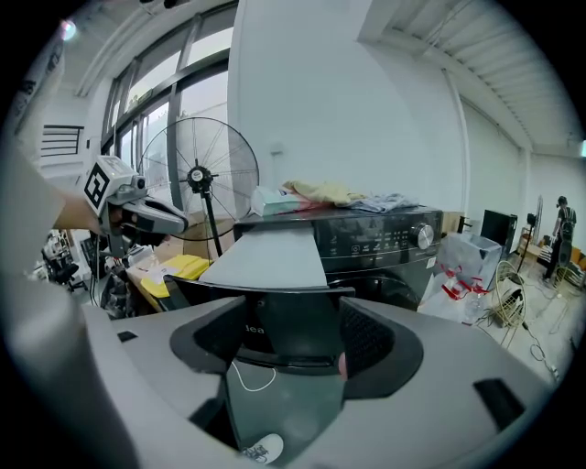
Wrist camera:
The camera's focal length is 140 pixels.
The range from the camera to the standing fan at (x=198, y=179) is 76 cm.
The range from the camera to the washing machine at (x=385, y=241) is 30 cm.
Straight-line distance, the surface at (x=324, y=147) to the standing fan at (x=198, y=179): 91 cm.
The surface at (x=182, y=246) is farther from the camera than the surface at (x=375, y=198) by 68 cm.
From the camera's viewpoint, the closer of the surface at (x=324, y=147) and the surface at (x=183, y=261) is the surface at (x=183, y=261).
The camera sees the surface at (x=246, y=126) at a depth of 91 cm.
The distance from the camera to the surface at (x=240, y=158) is 99 cm.
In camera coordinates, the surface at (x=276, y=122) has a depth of 88 cm.
